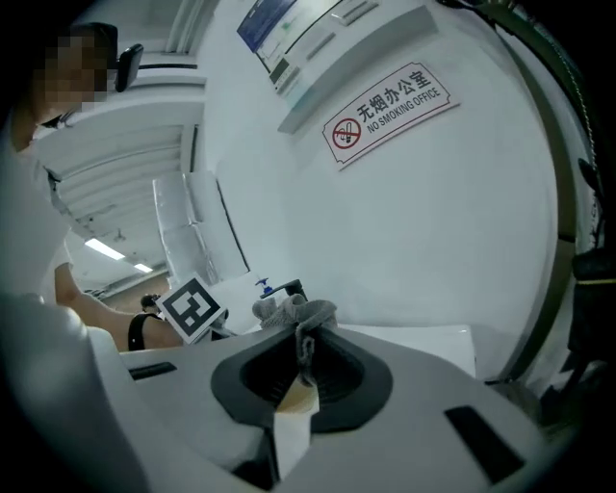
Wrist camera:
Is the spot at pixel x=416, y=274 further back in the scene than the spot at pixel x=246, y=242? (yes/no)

No

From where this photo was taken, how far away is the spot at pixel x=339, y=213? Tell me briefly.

Around 323 mm.

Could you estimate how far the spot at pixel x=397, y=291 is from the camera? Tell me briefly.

The depth is 273 mm.

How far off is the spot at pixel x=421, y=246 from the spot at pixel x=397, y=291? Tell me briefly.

My estimate is 107 mm.

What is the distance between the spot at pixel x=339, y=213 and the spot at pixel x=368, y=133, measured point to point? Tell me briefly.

Around 177 mm, point to point.

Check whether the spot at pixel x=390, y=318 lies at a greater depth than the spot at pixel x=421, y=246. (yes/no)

Yes

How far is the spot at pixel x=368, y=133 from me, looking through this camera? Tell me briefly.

I'd estimate 222 mm.

